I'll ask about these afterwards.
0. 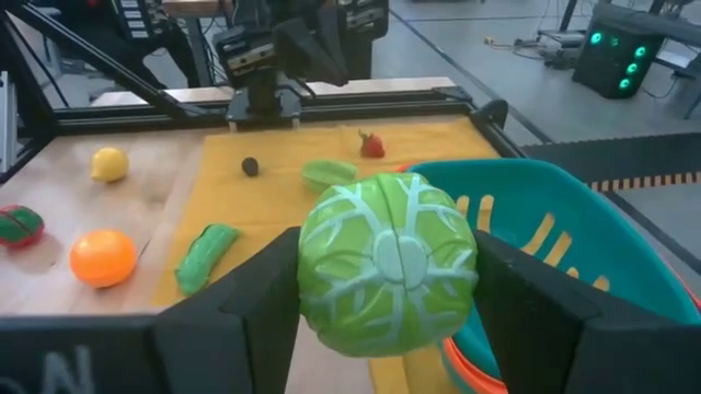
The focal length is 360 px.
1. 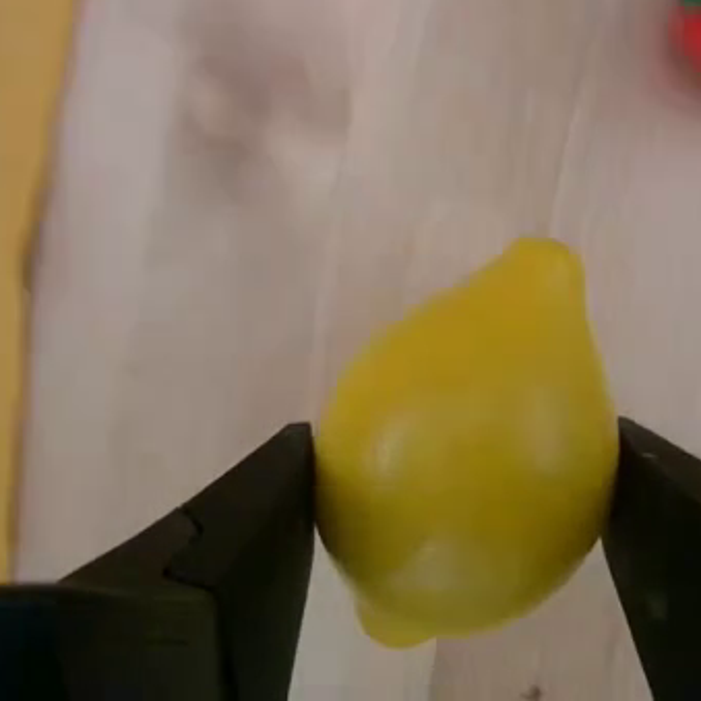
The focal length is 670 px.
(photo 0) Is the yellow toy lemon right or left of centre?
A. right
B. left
B
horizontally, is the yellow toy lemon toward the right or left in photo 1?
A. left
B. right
B
